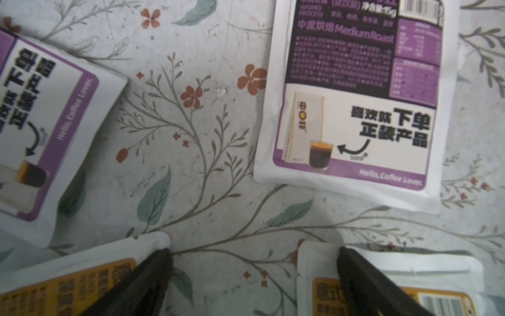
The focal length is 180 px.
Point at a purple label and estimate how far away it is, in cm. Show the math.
Position in the image: (419, 36)
Edge pixels: (397, 37), (441, 45)
Span in the image = √((441 - 397)² + (45 - 37)²) = 45 px
Actual span ≈ 2.4 cm
Distance = focal length · actual span / span in the image = 180 · 2.4 / 45 = 9.6 cm
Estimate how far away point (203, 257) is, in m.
0.096
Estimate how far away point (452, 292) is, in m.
0.094
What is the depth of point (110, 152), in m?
0.099
